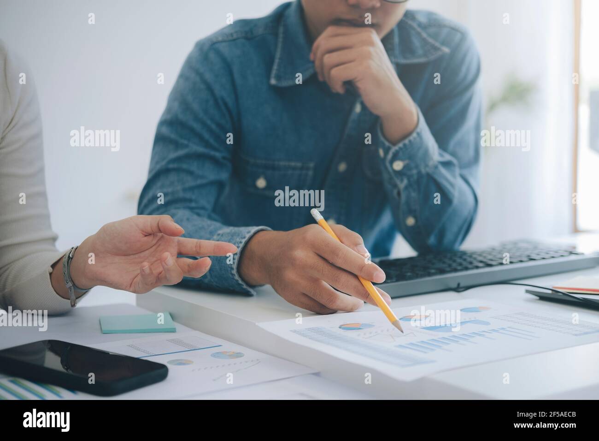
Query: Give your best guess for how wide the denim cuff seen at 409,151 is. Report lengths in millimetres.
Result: 96 millimetres
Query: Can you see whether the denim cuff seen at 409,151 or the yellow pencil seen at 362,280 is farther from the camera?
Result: the denim cuff
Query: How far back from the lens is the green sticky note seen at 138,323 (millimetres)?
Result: 963 millimetres
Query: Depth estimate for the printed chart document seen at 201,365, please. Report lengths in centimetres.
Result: 82.1 centimetres
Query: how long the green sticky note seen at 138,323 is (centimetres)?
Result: 8.0 centimetres
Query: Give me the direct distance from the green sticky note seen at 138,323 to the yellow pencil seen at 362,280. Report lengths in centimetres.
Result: 25.3 centimetres
